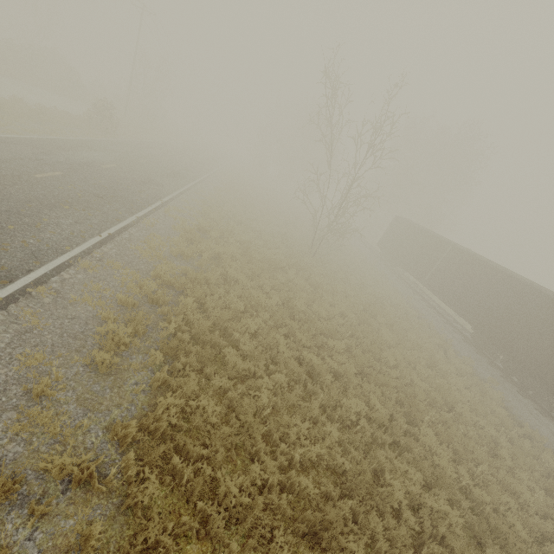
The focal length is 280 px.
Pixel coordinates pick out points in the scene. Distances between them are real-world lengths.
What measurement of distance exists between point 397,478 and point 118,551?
552 centimetres

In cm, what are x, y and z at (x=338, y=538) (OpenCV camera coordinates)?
(103, 437, 462)

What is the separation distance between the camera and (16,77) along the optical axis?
28062 mm

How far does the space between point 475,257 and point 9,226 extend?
2326 cm

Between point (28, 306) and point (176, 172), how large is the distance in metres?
19.0

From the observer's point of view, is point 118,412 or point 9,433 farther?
point 118,412

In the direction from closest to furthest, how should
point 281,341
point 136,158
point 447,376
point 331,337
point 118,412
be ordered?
point 118,412 < point 281,341 < point 331,337 < point 447,376 < point 136,158

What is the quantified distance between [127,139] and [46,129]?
8.55 m

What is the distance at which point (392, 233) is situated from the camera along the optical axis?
28.5 m

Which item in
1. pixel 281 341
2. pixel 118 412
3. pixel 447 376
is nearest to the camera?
pixel 118 412

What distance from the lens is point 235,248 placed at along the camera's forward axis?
1341 centimetres

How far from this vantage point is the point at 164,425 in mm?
4984

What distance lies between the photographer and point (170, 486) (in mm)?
4309

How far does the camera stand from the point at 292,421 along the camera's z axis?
251 inches

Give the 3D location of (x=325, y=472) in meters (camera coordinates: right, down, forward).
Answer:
(1.06, 4.31, 6.11)

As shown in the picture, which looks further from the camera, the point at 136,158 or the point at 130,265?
the point at 136,158

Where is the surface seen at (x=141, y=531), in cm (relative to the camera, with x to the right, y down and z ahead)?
(-191, 358, 390)

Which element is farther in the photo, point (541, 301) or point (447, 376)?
point (541, 301)

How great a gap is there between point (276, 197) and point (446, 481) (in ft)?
111

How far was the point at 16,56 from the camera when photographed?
29344 millimetres

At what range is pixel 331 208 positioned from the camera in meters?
19.2
